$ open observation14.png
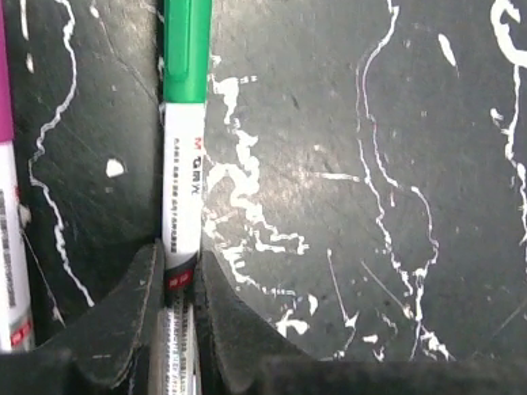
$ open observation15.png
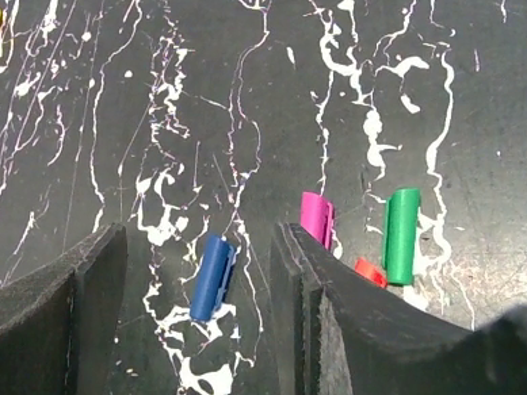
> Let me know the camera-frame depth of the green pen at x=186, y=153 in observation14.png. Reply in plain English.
About 13.3 centimeters from the camera.
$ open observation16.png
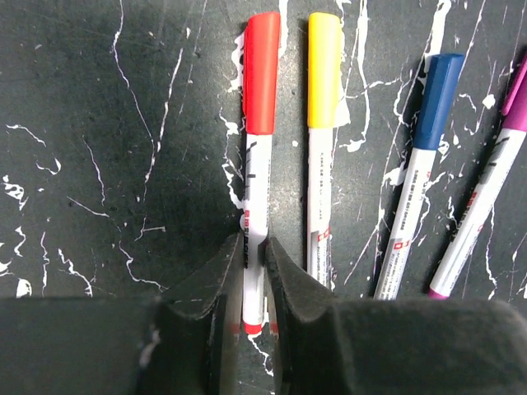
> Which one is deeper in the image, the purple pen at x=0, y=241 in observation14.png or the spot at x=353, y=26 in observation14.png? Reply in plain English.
The spot at x=353, y=26 in observation14.png, by depth.
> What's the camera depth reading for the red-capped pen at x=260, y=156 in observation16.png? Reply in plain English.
The camera is 12.9 centimeters from the red-capped pen at x=260, y=156 in observation16.png.
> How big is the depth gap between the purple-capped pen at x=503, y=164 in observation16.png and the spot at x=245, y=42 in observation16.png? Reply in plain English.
That's about 3.8 centimeters.
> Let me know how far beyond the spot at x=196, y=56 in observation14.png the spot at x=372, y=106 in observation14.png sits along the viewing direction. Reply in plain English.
3.4 centimeters.
